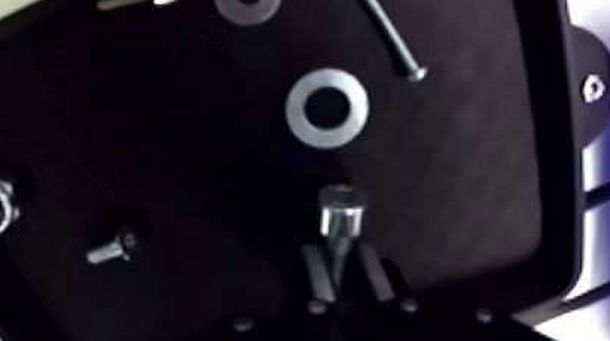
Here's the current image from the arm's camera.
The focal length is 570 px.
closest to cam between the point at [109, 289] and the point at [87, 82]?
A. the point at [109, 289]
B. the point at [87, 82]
B
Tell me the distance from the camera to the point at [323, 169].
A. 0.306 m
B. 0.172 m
B
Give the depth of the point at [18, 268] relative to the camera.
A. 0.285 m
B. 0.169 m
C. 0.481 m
B
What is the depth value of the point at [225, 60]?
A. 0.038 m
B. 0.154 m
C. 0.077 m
B
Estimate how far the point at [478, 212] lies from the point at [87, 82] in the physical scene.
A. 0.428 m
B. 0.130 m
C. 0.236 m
B
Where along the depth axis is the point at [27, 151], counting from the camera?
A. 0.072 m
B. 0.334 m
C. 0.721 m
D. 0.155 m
D
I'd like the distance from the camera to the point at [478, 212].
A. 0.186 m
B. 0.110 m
A
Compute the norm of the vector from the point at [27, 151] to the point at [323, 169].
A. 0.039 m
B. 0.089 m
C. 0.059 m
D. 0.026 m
B
